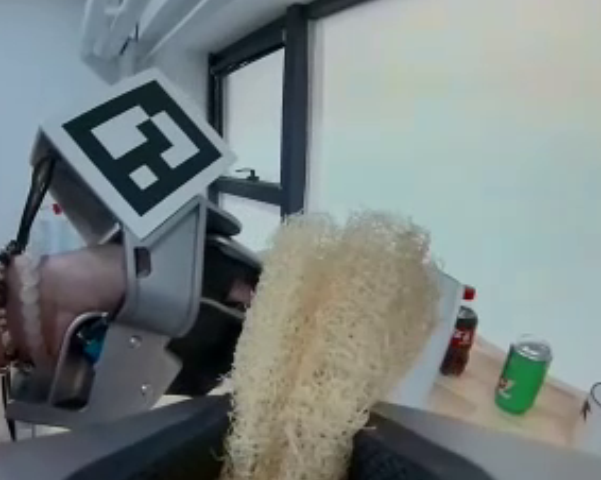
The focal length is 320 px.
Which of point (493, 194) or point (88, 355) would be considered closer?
point (88, 355)

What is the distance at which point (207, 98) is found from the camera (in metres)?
2.043

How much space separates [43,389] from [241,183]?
71.31 inches

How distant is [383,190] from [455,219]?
0.966ft

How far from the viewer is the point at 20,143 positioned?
192.0cm

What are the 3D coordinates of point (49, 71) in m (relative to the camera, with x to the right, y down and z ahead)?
(-1.978, -1.356, 1.953)

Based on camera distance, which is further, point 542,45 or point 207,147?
point 542,45

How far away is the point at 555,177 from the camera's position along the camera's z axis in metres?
0.712

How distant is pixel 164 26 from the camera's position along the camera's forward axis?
1.783 meters

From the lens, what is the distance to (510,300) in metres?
0.836

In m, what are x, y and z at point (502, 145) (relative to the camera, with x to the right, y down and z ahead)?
(0.570, -0.264, 0.809)

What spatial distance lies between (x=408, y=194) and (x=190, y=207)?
1038mm

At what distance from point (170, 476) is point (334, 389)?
48mm

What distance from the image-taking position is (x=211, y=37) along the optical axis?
165.3cm

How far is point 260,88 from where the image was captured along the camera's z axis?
1.649 metres

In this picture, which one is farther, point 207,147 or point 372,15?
point 372,15

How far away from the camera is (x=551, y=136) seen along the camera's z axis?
70.4 cm

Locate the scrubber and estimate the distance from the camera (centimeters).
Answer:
[321,347], 8.7 centimeters
